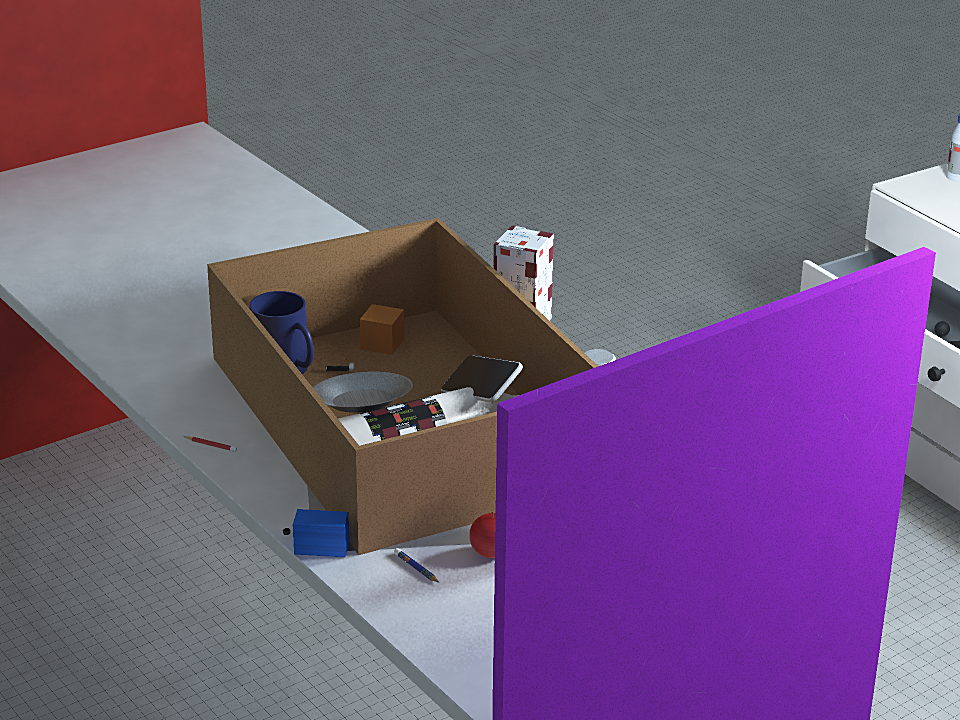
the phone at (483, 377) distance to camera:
2.85 m
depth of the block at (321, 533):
2.61 m
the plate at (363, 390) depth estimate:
2.86 m
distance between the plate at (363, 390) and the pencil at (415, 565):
0.36 m
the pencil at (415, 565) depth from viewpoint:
2.60 m
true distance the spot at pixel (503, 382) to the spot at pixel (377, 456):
0.30 m
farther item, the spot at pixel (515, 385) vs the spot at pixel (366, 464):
the spot at pixel (515, 385)
